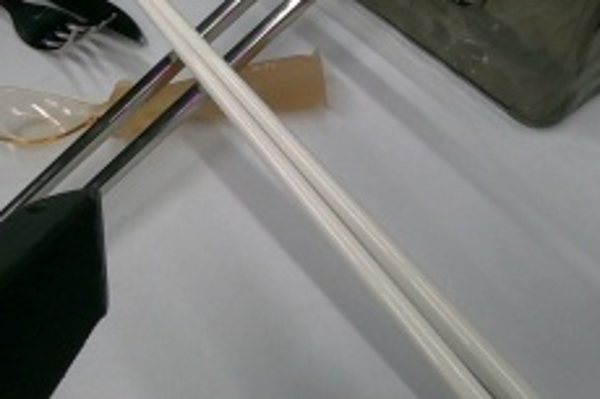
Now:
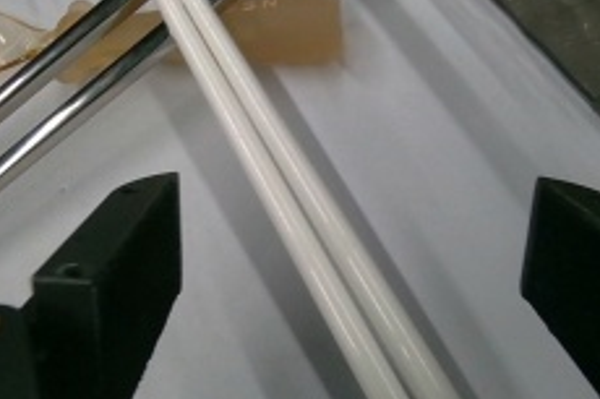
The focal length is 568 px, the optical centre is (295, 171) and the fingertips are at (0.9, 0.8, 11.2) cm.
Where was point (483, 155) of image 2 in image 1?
[439, 154]
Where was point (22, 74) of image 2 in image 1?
[87, 134]
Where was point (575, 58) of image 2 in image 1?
[491, 83]
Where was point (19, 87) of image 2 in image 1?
[86, 143]
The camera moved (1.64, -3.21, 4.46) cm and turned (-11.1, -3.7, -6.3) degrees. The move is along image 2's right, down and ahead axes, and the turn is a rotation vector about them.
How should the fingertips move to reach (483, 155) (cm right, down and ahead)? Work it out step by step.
Same point in image 1: (439, 154)
Lens distortion: small
Without the rotation = (439, 154) rotated by (11.1, 3.7, 6.3) degrees = (490, 59)
Disparity in y = 59 - 155 = -96 px
Pixels from centre = 59 - 171 = -112 px
Depth = (focal length × move down - pixels from centre × move ahead) / disparity = (568 × (-3.21) - (-112) × 4.46) / (-96) = (-1823.28 - (-499.52)) / (-96) = -1323.76 / (-96) = 13.8 cm
Right of the camera = (x - centre x) × depth / focal length = (483 - 295) × 13.8 / 568 = 4.6 cm
Down from the camera = (y - centre y) × depth / focal length = (155 - 171) × 13.8 / 568 = -0.4 cm
From the fingertips = (right, down, depth) - fingertips = (4.6, -0.4, 13.8) - (0.9, 0.8, 11.2) = (3.7, -1.2, 2.6) cm
Between the fingers? no
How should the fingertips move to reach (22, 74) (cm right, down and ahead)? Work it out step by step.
Same point in image 1: (87, 134)
Lens distortion: small
Without the rotation = (87, 134) rotated by (11.1, 3.7, 6.3) degrees = (133, 2)
Disparity in x = 133 - 22 = 111 px
Pixels from centre = 133 - 295 = -162 px
Depth = (focal length × move right - pixels from centre × move ahead) / disparity = (568 × 1.64 - (-162) × 4.46) / 111 = (931.52 - (-722.52)) / 111 = 1654.04 / 111 = 14.9 cm
Right of the camera = (x - centre x) × depth / focal length = (22 - 295) × 14.9 / 568 = -7.2 cm
Down from the camera = (y - centre y) × depth / focal length = (74 - 171) × 14.9 / 568 = -2.5 cm
From the fingertips = (right, down, depth) - fingertips = (-7.2, -2.5, 14.9) - (0.9, 0.8, 11.2) = (-8.1, -3.3, 3.7) cm
Between the fingers? no
